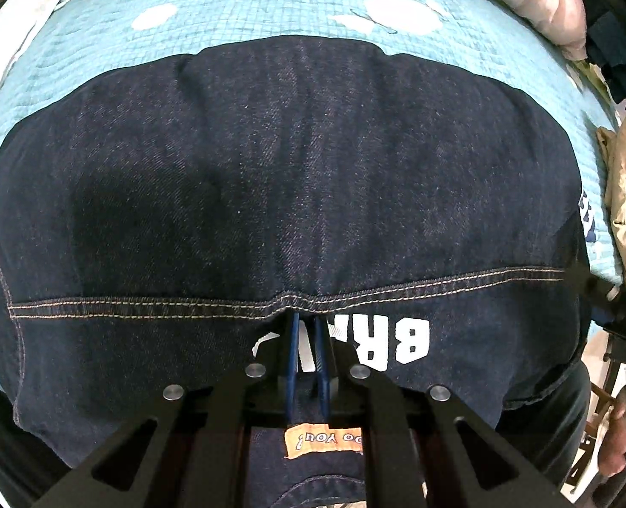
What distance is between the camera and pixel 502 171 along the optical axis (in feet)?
0.42

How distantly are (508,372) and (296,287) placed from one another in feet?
0.51

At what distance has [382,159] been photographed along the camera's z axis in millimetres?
118

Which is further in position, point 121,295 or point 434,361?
point 434,361

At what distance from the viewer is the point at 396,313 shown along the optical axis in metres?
0.12

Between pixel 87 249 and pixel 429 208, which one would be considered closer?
pixel 87 249

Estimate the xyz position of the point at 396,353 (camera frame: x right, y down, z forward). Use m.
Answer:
(0.042, 0.050, 0.120)

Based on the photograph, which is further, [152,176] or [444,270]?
[444,270]

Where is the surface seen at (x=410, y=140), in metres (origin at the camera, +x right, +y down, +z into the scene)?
(0.050, -0.058, 0.119)

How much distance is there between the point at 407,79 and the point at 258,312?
14.7 centimetres

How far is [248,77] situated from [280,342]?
120 millimetres

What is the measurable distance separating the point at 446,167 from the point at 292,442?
0.529ft

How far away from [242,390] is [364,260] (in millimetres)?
77

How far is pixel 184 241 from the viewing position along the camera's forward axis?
0.325 ft

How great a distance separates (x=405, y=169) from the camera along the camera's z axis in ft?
0.39

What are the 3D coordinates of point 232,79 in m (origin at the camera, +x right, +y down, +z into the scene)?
(-0.038, -0.085, 0.102)

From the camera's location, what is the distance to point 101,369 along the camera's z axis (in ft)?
0.28

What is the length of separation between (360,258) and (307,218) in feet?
0.10

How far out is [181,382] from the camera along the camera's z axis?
0.09m

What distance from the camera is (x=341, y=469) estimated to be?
106 mm

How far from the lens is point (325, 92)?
11.2 centimetres
